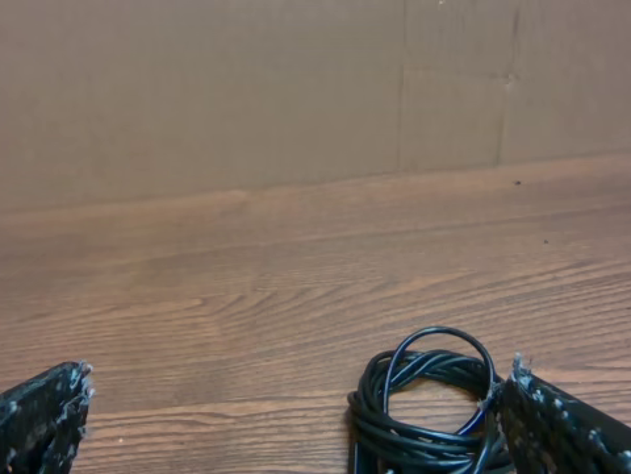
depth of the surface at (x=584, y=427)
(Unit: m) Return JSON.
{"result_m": 0.07}
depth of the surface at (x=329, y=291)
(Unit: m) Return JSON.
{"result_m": 0.40}
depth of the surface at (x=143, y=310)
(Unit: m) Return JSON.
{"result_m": 0.39}
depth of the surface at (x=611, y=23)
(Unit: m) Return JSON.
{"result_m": 0.56}
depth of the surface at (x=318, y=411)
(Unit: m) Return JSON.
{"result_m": 0.29}
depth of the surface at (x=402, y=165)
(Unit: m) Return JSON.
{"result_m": 0.62}
